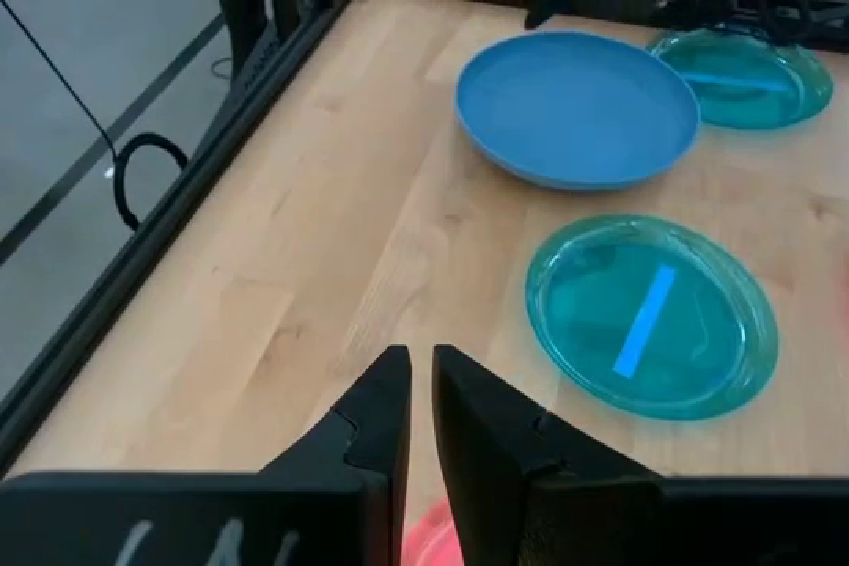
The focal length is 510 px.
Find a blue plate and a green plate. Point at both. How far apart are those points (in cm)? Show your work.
Blue plate: pixel (577, 109), depth ≈ 45.5 cm
Green plate: pixel (763, 85), depth ≈ 46.4 cm
Gap across the image ≈ 17.8 cm
Depth gap = 46.4 - 45.5 = 0.9 cm
Straight-line distance = sqrt(gap across the image^2 + depth gap^2) = sqrt(17.8^2 + 0.9^2) = 17.8 cm
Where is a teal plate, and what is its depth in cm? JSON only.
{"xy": [646, 305], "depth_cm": 34.7}
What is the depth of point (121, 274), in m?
0.366
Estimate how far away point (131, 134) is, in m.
1.801
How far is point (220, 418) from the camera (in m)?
0.319
